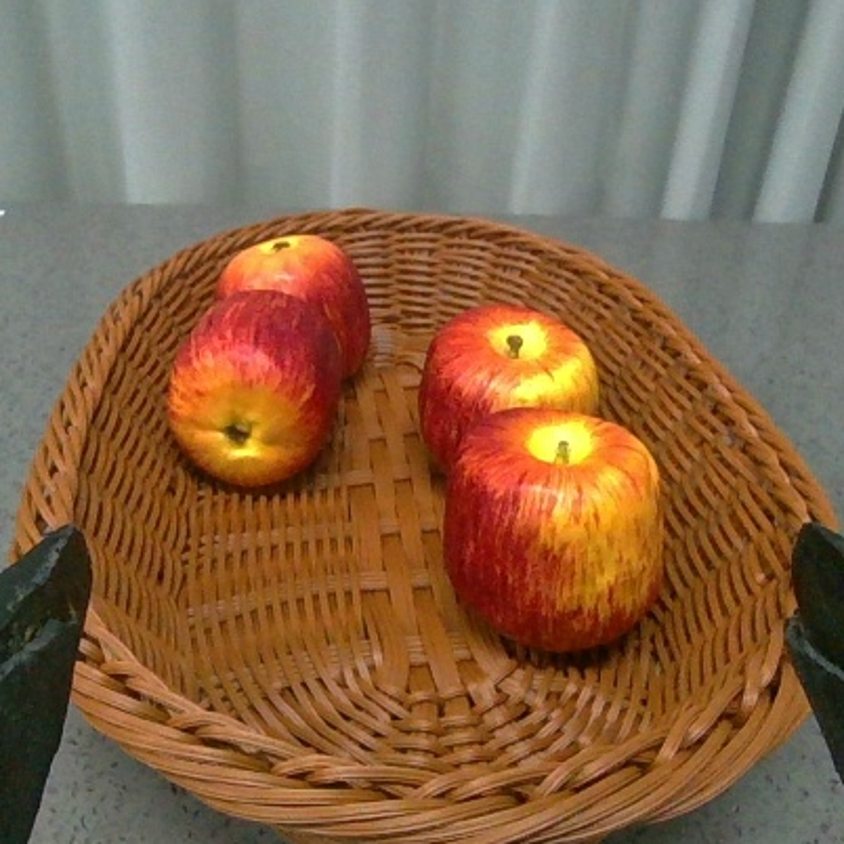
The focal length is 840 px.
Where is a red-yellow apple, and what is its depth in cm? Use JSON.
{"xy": [551, 530], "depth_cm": 23.0}
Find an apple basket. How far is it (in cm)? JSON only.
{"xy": [284, 656], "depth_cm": 26.0}
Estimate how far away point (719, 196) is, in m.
0.669
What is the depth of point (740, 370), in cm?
44.6
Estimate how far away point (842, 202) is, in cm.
66.8
